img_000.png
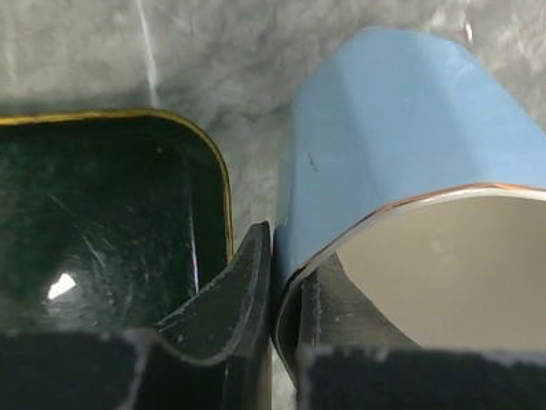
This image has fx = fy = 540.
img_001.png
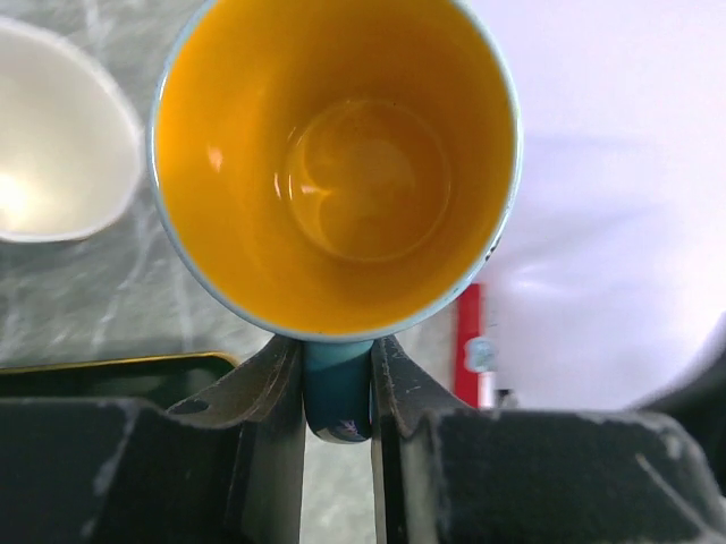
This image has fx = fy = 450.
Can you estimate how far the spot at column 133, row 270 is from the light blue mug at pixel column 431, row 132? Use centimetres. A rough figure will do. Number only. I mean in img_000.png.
14
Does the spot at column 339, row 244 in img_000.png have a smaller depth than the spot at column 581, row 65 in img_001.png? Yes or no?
Yes.
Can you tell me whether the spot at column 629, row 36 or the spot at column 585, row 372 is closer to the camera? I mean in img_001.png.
spot at column 629, row 36
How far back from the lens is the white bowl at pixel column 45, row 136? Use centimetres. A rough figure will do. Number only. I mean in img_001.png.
18
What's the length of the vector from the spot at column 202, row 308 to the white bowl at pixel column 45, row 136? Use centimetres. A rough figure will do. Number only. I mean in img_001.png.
17
